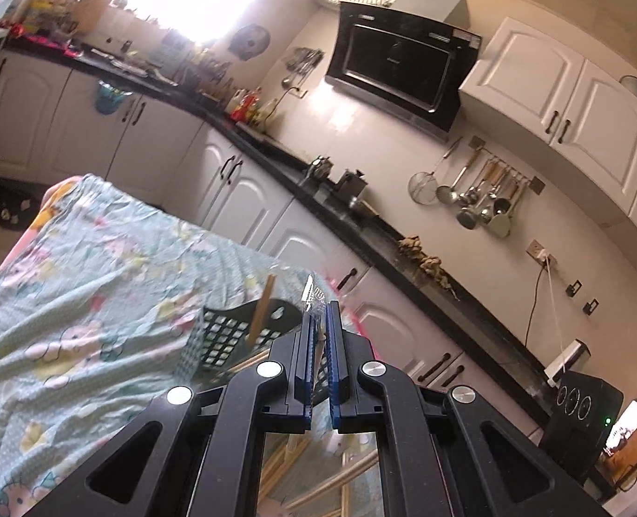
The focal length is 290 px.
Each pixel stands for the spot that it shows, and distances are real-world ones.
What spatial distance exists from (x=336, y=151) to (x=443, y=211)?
2.319 feet

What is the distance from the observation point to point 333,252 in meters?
0.946

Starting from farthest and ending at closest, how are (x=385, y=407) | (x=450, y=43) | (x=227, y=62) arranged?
(x=227, y=62) → (x=450, y=43) → (x=385, y=407)

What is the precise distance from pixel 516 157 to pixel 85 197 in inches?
63.69

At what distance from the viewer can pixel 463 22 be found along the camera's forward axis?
3.376ft

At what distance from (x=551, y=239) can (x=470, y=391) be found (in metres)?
1.397

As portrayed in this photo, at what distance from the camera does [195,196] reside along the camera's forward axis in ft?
4.481

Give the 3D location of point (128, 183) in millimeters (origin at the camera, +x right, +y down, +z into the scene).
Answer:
(-1041, -404, 1284)

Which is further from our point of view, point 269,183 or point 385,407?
point 269,183

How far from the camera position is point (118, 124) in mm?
1017

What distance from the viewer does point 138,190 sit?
1363 millimetres

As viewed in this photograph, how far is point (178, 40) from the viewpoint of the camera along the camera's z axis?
4.184 ft

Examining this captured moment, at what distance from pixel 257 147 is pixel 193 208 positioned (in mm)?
488

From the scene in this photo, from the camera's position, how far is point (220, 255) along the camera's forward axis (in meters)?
0.626

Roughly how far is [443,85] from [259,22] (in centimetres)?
144.3

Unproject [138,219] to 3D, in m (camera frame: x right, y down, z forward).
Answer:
(-0.381, -0.079, 0.517)

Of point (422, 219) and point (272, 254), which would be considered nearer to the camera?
point (272, 254)

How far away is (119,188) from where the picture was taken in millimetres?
1259

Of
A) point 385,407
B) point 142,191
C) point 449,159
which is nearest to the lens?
point 385,407

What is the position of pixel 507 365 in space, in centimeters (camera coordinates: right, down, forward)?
(58.5, 33.8, 70.3)

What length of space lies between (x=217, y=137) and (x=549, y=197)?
1669 millimetres

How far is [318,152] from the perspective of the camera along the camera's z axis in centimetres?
164.8

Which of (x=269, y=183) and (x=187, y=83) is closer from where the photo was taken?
(x=269, y=183)
